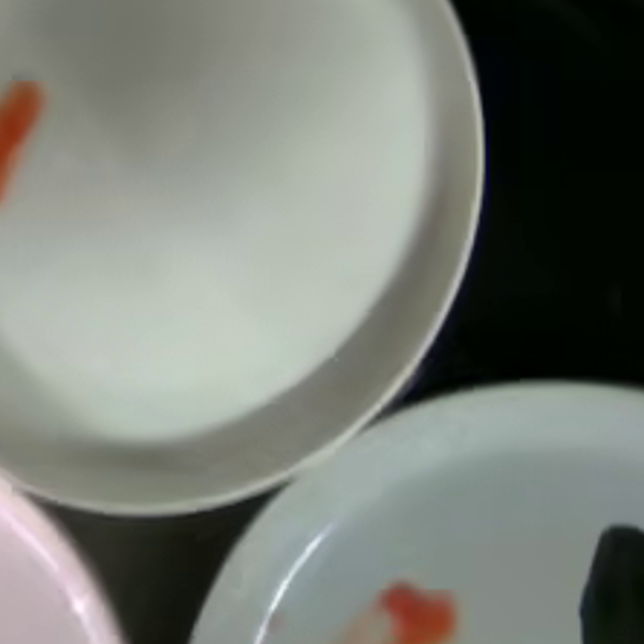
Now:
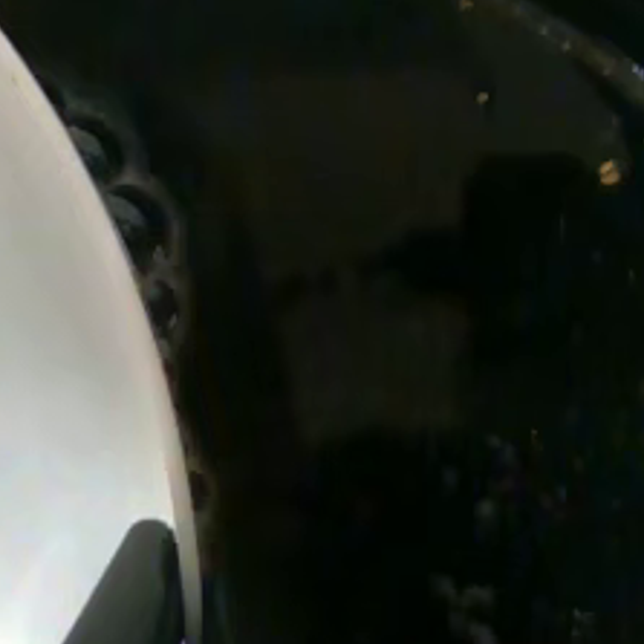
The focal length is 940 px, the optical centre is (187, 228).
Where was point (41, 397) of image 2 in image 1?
[357, 147]
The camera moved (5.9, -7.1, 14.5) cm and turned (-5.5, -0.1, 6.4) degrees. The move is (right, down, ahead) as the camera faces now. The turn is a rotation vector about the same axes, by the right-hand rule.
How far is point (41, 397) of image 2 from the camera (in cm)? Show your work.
Same point in image 1: (357, 147)
Lens distortion: small
With the camera's turn undone = (357, 147) rotated by (5.5, 0.1, -6.4) degrees = (346, 36)
Parallax in y = 36 - 397 = -361 px
Pixels from centre = 36 - 228 = -192 px
Depth = (focal length × move down - pixels from centre × move ahead) / parallax = (940 × (-7.1) - (-192) × 14.5) / (-361) = (-6674 - (-2784)) / (-361) = -3890 / (-361) = 10.8 cm
